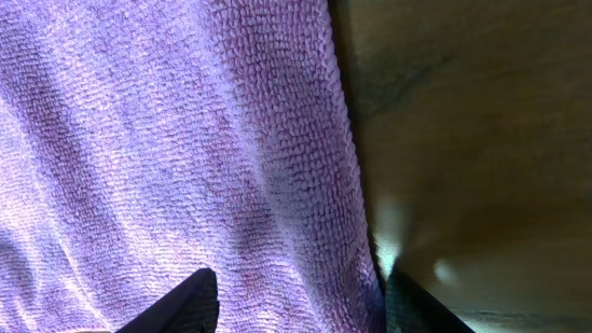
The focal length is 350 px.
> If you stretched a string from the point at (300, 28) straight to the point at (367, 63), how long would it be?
0.7 inches
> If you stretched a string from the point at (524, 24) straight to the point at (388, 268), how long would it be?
2.5 inches
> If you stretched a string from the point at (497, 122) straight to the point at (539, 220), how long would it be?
0.9 inches
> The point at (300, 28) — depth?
3.1 inches
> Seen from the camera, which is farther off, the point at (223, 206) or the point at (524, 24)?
the point at (223, 206)
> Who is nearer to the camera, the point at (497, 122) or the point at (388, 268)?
the point at (497, 122)
